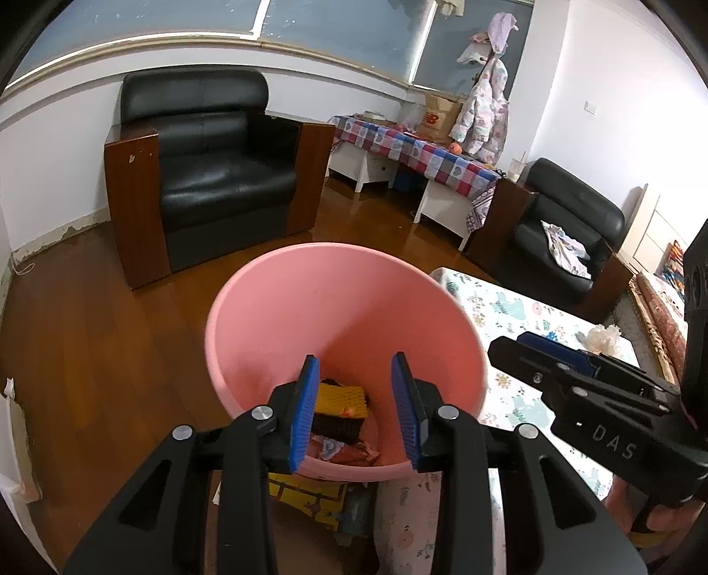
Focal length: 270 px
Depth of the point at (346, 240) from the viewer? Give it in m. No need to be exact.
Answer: 1.37 m.
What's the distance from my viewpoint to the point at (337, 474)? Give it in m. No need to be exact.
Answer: 0.12 m.
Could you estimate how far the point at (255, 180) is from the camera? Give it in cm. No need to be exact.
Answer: 91 cm.
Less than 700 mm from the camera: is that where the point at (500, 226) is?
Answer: Nope.
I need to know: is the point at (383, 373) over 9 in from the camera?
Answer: Yep.
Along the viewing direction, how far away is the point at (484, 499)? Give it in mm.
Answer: 42 mm.
